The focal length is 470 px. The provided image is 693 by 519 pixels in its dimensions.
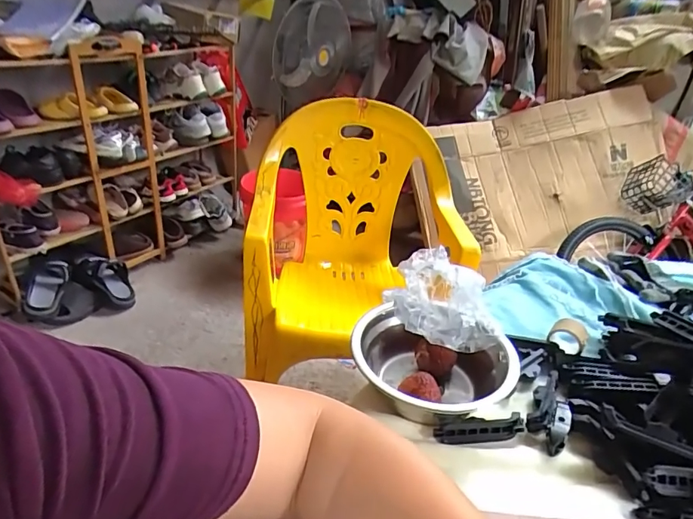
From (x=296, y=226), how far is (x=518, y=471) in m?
1.753

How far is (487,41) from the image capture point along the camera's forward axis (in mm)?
2261

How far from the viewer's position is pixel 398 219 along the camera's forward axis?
2365 millimetres

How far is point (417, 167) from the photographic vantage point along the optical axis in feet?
6.510

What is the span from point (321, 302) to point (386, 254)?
0.976ft

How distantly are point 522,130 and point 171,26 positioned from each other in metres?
1.663

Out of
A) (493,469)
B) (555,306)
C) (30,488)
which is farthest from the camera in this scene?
(555,306)

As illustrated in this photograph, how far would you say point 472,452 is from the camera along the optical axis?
1.185 feet

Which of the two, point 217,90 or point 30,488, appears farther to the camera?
point 217,90

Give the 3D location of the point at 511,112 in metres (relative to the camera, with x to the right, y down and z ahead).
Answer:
(0.774, -0.692, 2.183)

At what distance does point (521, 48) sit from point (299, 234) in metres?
1.523

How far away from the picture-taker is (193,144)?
2.186m

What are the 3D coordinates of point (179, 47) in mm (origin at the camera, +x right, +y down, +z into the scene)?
(-744, -946, 2071)

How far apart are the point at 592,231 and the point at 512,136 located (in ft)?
2.071

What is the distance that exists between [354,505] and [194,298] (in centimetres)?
193.1

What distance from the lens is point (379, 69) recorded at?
273.9 cm

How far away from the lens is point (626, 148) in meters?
2.025

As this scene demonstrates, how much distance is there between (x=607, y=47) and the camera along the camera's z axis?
2.254 m

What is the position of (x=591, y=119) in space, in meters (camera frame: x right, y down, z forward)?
(1.099, -0.628, 2.088)

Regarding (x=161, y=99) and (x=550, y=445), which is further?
(x=161, y=99)

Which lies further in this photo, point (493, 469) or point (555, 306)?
point (555, 306)

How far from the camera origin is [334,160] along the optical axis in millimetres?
1451

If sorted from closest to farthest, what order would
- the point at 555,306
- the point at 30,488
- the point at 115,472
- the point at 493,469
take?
the point at 30,488, the point at 115,472, the point at 493,469, the point at 555,306
